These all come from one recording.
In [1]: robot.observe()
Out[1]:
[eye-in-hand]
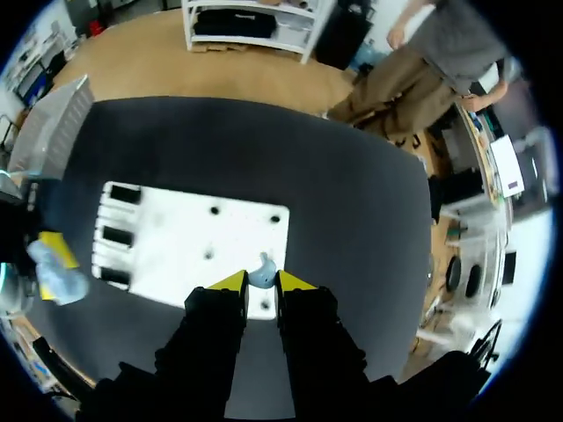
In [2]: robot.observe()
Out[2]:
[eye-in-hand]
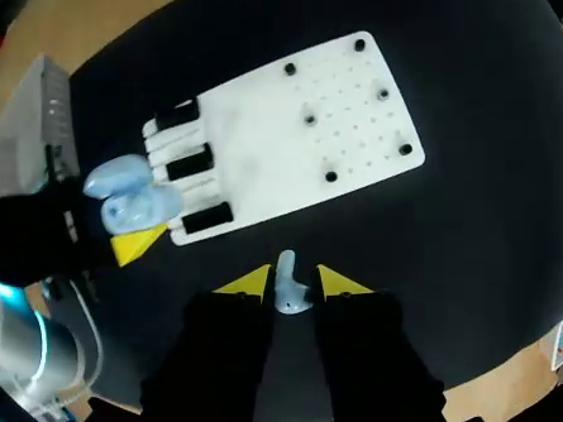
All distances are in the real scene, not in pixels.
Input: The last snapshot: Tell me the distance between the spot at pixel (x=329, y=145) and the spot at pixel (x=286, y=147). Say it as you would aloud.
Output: Forty-four millimetres
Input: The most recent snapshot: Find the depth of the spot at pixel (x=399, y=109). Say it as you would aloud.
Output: Two hundred forty-one millimetres
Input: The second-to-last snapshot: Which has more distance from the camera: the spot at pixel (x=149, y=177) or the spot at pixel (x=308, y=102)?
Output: The spot at pixel (x=308, y=102)
